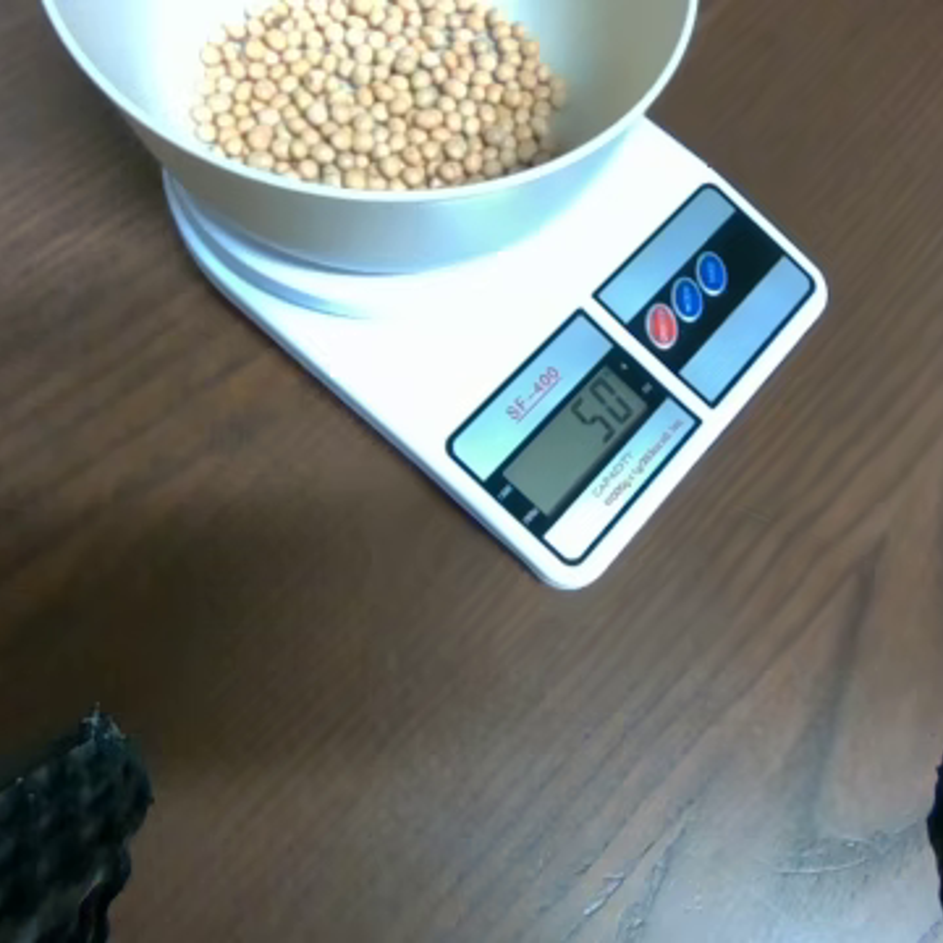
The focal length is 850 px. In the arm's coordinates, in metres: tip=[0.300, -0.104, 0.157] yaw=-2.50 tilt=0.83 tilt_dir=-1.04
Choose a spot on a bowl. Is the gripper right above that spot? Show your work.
Bowl: pixel (611, 40)
Going straight down, the gripper lands at: (474, 790)
Gap right in the picture ≈ 0.030 m
Gap up in the picture ≈ 0.212 m
Picture right, in the arm's axes = (cos(yaw), sin(yaw)) = (cos(-2.50), sin(-2.50)) = (-0.801, -0.598)
Picture up, in the arm's axes = (-sin(yaw), cos(yaw)) = (0.598, -0.801)
Move = gap right · picture right + gap up · picture up = 0.030 · (-0.801, -0.598) + 0.212 · (0.598, -0.801) = (0.103, -0.188) m
New position = tip + move = (0.300, -0.104) + (0.103, -0.188) = (0.403, -0.292) m
Length of the move = √(0.103² + (-0.188)²) = 0.214 m
Lined up (within 0.02 m)? 0.214 ≥ 0.02, so no
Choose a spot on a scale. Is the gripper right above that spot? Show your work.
Scale: pixel (554, 365)
Going straight down, the gripper lands at: (474, 790)
Gap right in the picture ≈ 0.019 m
Gap up in the picture ≈ 0.128 m
Picture right, in the arm's axes = (cos(yaw), sin(yaw)) = (cos(-2.50), sin(-2.50)) = (-0.801, -0.598)
Picture up, in the arm's axes = (-sin(yaw), cos(yaw)) = (0.598, -0.801)
Move = gap right · picture right + gap up · picture up = 0.019 · (-0.801, -0.598) + 0.128 · (0.598, -0.801) = (0.061, -0.114) m
New position = tip + move = (0.300, -0.104) + (0.061, -0.114) = (0.361, -0.218) m
Length of the move = √(0.061² + (-0.114)²) = 0.129 m
Lined up (within 0.02 m)? 0.129 ≥ 0.02, so no
